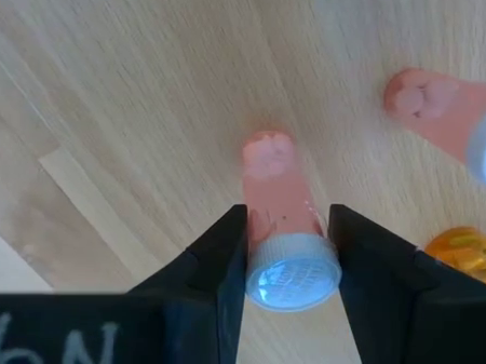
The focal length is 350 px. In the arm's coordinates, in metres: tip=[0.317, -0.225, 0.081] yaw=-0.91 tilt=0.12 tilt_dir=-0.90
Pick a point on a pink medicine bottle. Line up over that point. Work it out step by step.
Pink medicine bottle: pixel (279, 193)
Going straight down, the gripper lands at: (284, 226)
Error right in the image ~ -0.001 m
Error up in the image ~ 0.011 m
Image right, in the arm's axes = (cos(yaw), sin(yaw)) = (cos(-0.91), sin(-0.91)) = (0.614, -0.790)
Image up, in the arm's axes = (-sin(yaw), cos(yaw)) = (0.790, 0.614)
Move = error right * image right + error up * image up = -0.001 * (0.614, -0.790) + 0.011 * (0.790, 0.614) = (0.008, 0.008) m
New position = tip + move = (0.317, -0.225) + (0.008, 0.008) = (0.325, -0.217) m
Length of the move = sqrt(0.008**2 + 0.008**2) = 0.011 m
Lined up already (within 0.02 m)? 0.011 < 0.02, so yes
